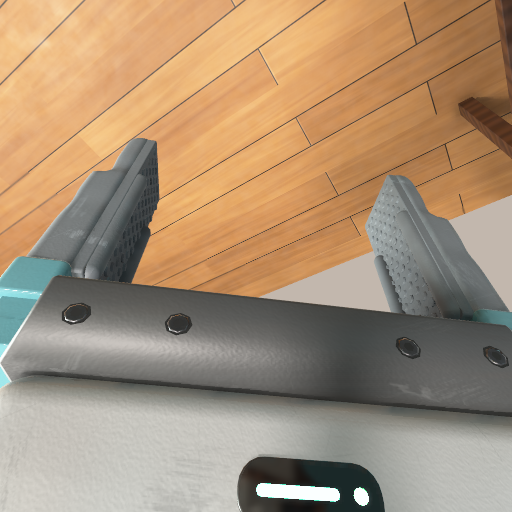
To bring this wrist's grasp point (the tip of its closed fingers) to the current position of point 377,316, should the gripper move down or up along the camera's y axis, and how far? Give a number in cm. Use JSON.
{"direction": "down", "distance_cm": 4.2}

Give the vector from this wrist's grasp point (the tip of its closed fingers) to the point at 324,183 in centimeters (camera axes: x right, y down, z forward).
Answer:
(23.7, -22.7, 107.6)

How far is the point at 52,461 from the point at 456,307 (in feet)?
0.304

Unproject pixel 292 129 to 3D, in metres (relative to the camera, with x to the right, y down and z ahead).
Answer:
(0.116, -0.403, 1.102)

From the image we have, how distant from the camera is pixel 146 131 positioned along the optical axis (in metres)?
1.118

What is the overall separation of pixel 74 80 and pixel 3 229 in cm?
74.2

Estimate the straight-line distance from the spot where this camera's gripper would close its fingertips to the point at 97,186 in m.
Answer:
0.071

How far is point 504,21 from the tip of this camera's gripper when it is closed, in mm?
627

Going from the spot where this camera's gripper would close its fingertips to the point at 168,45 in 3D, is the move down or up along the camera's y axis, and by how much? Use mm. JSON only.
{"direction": "up", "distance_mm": 551}

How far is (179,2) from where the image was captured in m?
0.890

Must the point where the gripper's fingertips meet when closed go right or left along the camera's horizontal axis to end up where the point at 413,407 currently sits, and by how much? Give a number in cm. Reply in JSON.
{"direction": "right", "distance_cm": 2.1}

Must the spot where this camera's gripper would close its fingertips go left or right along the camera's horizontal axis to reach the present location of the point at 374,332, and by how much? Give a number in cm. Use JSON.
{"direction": "right", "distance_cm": 1.7}

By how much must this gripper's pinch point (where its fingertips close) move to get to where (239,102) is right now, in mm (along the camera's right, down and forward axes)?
(-56, -436, 900)

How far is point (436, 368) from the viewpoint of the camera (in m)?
0.063

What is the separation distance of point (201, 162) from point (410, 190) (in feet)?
3.669

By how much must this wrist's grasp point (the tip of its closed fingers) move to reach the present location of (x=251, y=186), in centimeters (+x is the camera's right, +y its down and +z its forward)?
(-2.2, -21.9, 109.2)

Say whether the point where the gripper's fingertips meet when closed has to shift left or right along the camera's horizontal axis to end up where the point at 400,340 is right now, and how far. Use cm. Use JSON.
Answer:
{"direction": "right", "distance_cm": 2.2}

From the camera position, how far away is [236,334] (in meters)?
0.062

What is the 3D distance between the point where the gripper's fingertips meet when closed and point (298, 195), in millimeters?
1137

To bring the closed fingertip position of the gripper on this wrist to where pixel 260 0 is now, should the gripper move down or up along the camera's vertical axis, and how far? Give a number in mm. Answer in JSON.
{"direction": "up", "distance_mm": 623}
